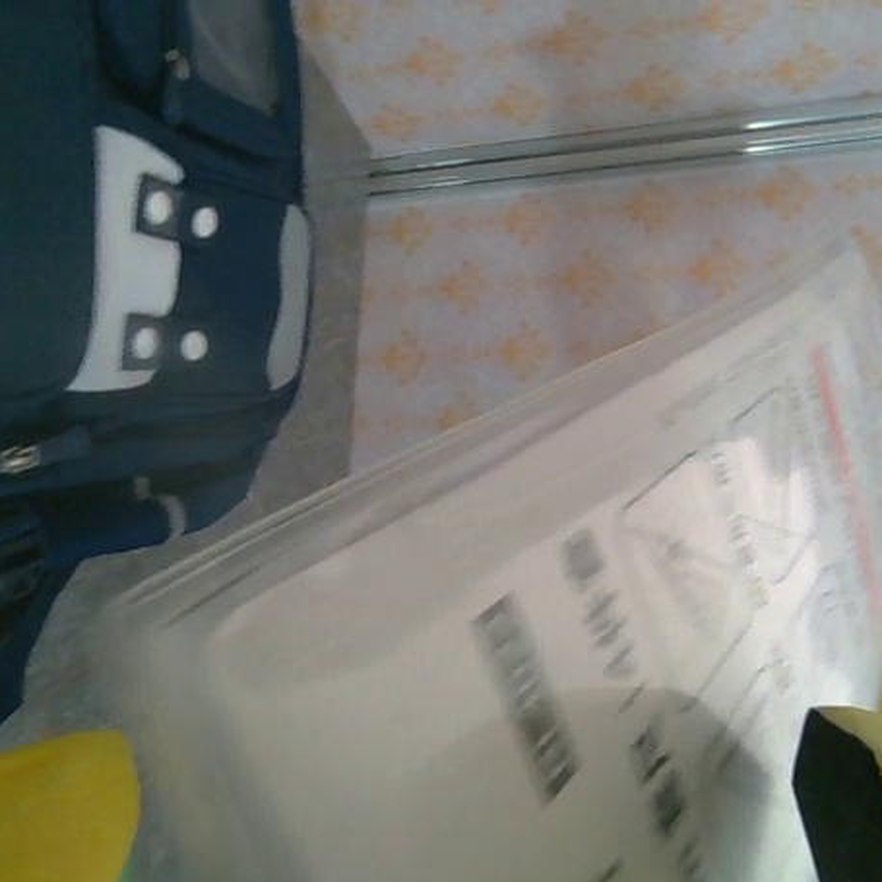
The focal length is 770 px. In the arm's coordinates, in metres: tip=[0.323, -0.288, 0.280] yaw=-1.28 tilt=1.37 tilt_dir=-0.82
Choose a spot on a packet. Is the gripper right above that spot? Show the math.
Packet: pixel (580, 642)
Where the gripper would land: (463, 749)
Offset right in the picture ≈ -0.005 m, after correcting for the viewing angle (in raw pixels, the point is right of the landing spot)
Offset up in the picture ≈ 0.014 m
Picture right, in the arm's axes = (cos(yaw), sin(yaw)) = (cos(-1.28), sin(-1.28)) = (0.287, -0.958)
Picture up, in the arm's axes = (-sin(yaw), cos(yaw)) = (0.958, 0.287)
Move = offset right · picture right + offset up · picture up = -0.005 · (0.287, -0.958) + 0.014 · (0.958, 0.287) = (0.012, 0.009) m
Goal = tip + move = (0.323, -0.288) + (0.012, 0.009) = (0.335, -0.279) m
Length of the move = √(0.012² + 0.009²) = 0.015 m
Lined up (within 0.02 m)? 0.015 < 0.02, so yes
